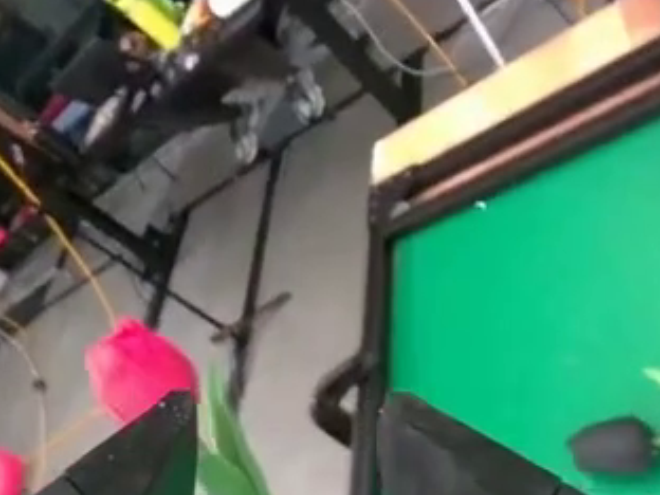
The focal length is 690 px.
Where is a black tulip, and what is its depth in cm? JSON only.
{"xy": [612, 445], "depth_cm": 40.9}
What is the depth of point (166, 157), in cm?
488.0
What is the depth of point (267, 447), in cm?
226.3
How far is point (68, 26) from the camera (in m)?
3.878
